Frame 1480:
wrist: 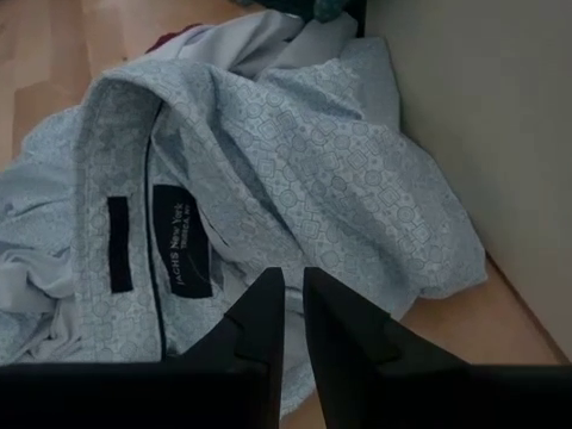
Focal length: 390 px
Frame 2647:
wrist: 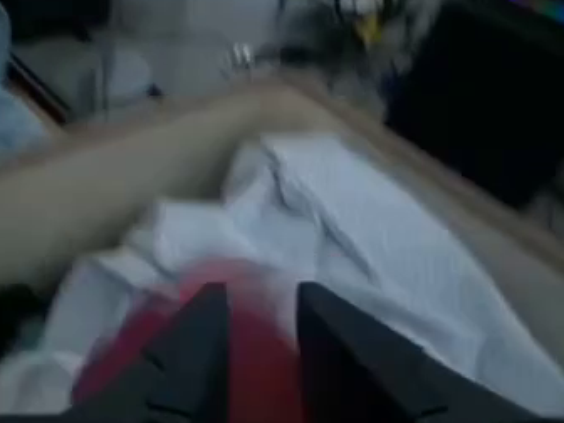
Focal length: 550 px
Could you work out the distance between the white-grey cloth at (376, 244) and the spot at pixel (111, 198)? 0.135 metres
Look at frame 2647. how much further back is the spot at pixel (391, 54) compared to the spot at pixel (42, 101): 1.967 metres
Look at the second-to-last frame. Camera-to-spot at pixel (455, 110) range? 0.232 metres
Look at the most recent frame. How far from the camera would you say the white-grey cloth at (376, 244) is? 0.272 metres
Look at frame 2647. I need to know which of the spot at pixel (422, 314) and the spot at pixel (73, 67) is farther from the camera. the spot at pixel (73, 67)
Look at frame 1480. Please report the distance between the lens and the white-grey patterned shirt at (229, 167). 0.164 metres
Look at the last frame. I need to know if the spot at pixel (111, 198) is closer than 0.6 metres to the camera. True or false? true
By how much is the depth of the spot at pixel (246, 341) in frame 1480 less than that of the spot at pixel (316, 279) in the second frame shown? 0.191 metres
